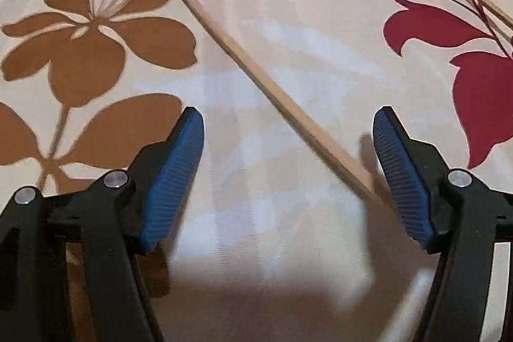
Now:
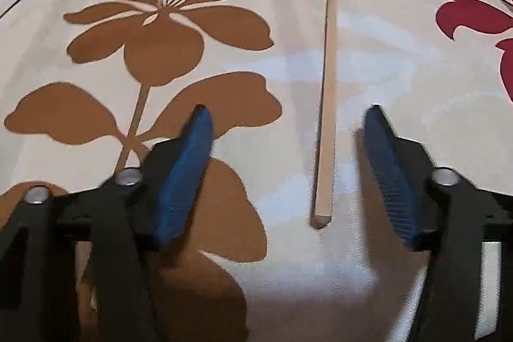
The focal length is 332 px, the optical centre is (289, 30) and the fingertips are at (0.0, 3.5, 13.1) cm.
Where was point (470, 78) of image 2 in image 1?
[415, 101]
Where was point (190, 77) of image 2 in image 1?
[108, 98]
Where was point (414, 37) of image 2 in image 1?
[354, 52]
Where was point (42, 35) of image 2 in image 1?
out of view
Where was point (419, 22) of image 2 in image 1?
[363, 34]
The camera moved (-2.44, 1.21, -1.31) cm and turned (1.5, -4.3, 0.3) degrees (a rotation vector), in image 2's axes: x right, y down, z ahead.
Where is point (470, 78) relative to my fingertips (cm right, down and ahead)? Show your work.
In image 1: (415, 101)
Lens distortion: large, but it mostly cancels out here
Without the rotation = (415, 101) rotated by (-1.5, 4.3, -0.3) degrees = (446, 112)
Parallax in y = 112 - 78 = 34 px
Pixels from centre = 112 - 30 = 82 px
Depth = (focal length × move down - pixels from centre × move ahead) / parallax = (332 × 1.21 - 82 × (-1.31)) / 34 = (401.72 - (-107.42)) / 34 = 509.14 / 34 = 15.0 cm
Right of the camera ≈ 9.3 cm
Down from the camera ≈ 2.4 cm
From the fingertips = (right, down, depth) - fingertips = (9.3, 2.4, 15.0) - (0.0, 3.5, 13.1) = (9.3, -1.1, 1.9) cm
Between the fingers? no
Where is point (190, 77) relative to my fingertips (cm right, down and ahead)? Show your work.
In image 1: (108, 98)
Lens distortion: too large to triangulate
Depth by eye ≈ 14.5 cm
Right of the camera ≈ -4.5 cm
Down from the camera ≈ 2.1 cm
From the fingertips = (right, down, depth) - fingertips = (-4.5, 2.1, 14.5) - (0.0, 3.5, 13.1) = (-4.5, -1.4, 1.4) cm
Between the fingers? no
